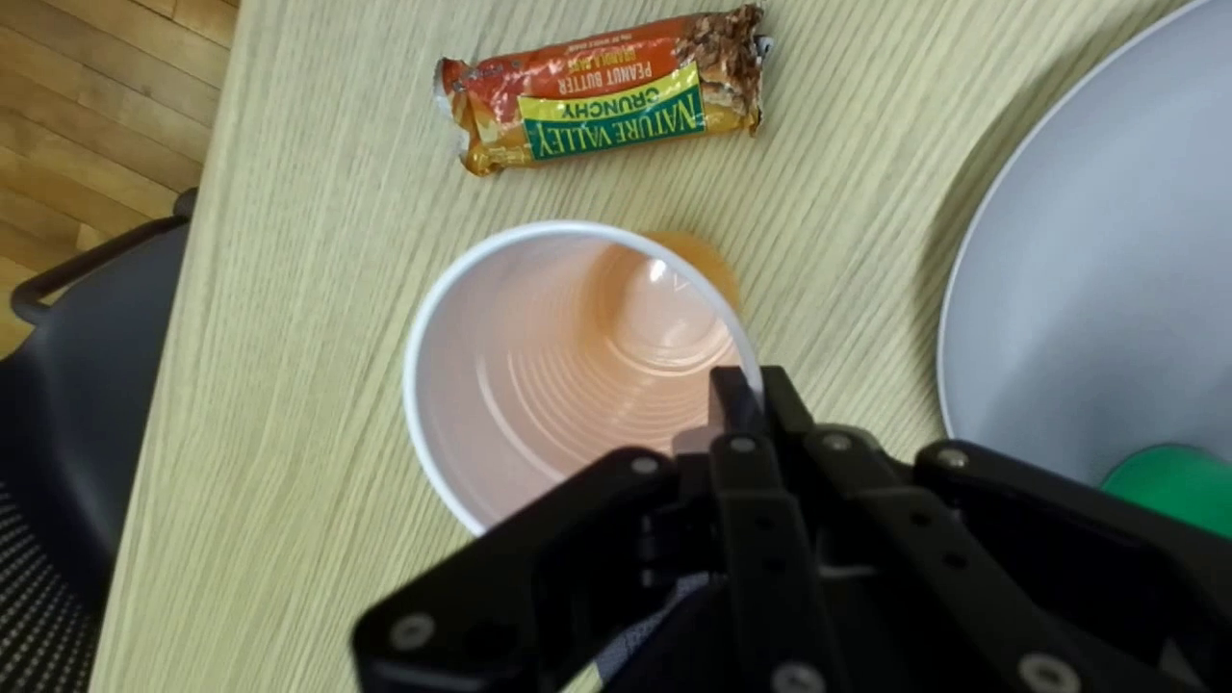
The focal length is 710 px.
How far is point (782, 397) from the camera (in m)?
0.149
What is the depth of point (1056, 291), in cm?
28.4
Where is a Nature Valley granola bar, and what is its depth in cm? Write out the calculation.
Pixel: (606, 91)
Endpoints: (453, 120), (761, 66)
Apparent size = √((761 − 453)² + (120 − 66)²) = 313 px
Physical size ≈ 11.8 cm
Distance = focal length × physical size / apparent size = 710 × 11.8 / 313 = 26.8 cm
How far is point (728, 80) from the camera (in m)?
0.258
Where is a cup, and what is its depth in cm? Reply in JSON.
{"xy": [568, 357], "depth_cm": 24.5}
